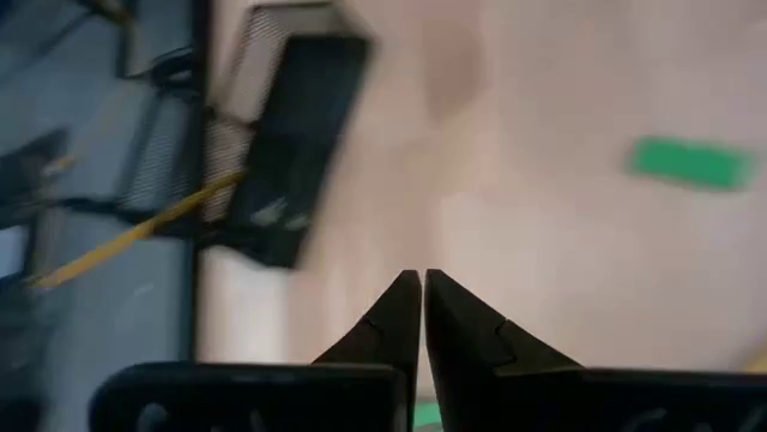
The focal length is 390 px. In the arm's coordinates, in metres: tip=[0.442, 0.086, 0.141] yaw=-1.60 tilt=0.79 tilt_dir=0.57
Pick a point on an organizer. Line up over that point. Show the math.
Organizer: at (294, 143)
Where the gripper would land: (525, 310)
Error right in the image ≈ -0.154 m
Error up in the image ≈ 0.130 m
Image right, in the arm's axes = (cos(yaw), sin(yaw)) = (cos(-1.60), sin(-1.60)) = (-0.029, -1.000)
Image up, in the arm's axes = (-sin(yaw), cos(yaw)) = (1.000, -0.029)
Move = error right × image right + error up × image up = -0.154 × (-0.029, -1.000) + 0.130 × (1.000, -0.029) = (0.134, 0.150) m
Goal = tip + move = (0.442, 0.086) + (0.134, 0.150) = (0.576, 0.236) m
Distance to move = √(0.134² + 0.150²) = 0.201 m
Already lined up (within 0.02 m)? 0.201 ≥ 0.02, so no
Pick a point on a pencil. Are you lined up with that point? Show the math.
Pencil: at (132, 234)
Where the gripper would land: (525, 310)
Error right in the image ≈ -0.218 m
Error up in the image ≈ 0.048 m
Image right, in the arm's axes = (cos(yaw), sin(yaw)) = (cos(-1.60), sin(-1.60)) = (-0.029, -1.000)
Image up, in the arm's axes = (-sin(yaw), cos(yaw)) = (1.000, -0.029)
Move = error right × image right + error up × image up = -0.218 × (-0.029, -1.000) + 0.048 × (1.000, -0.029) = (0.054, 0.217) m
Goal = tip + move = (0.442, 0.086) + (0.054, 0.217) = (0.496, 0.303) m
Distance to move = √(0.054² + 0.217²) = 0.224 m
Lined up (within 0.02 m)? 0.224 ≥ 0.02, so no
